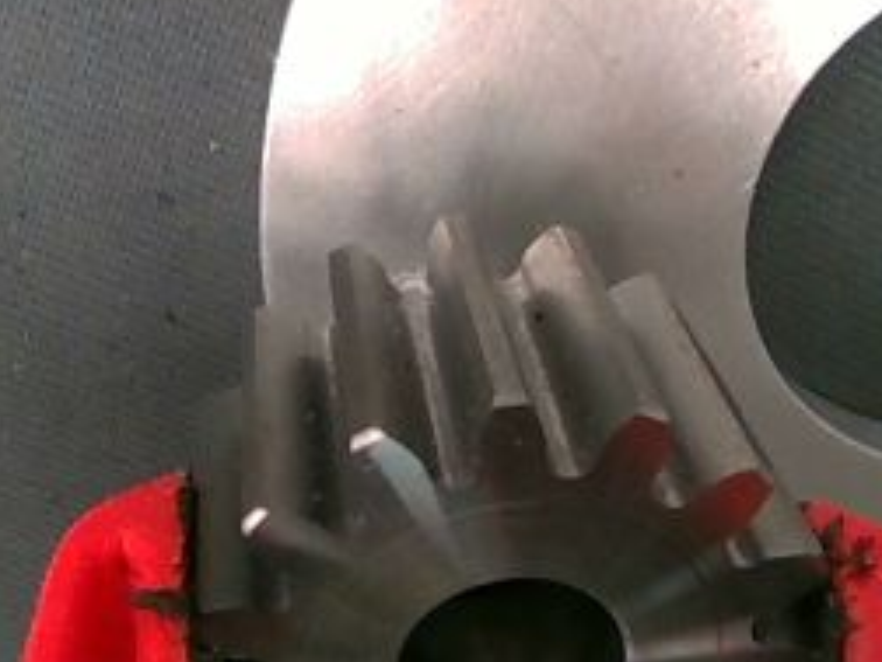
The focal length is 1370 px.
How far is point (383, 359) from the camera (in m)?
0.09
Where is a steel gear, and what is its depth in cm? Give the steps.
Location: (509, 562)
Endpoints: (203, 621), (775, 487)
Span in the image = sqrt((775 - 203)^2 + (621 - 487)^2) = 587 px
Actual span ≈ 3.6 cm
Depth = focal length * actual span / span in the image = 1370 * 3.6 / 587 = 8.4 cm
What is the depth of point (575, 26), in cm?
11.5
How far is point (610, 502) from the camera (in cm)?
8.2
